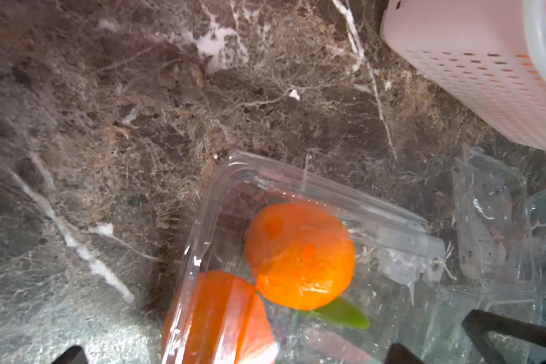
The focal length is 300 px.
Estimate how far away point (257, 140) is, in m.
0.20
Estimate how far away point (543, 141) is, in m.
0.30
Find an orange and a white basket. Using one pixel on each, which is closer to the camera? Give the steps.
Orange: pixel (299, 250), depth ~ 15.1 cm
White basket: pixel (465, 21), depth ~ 17.1 cm
Compare the depths: 15.1 < 17.1
Closer: orange
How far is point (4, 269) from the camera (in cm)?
13.8
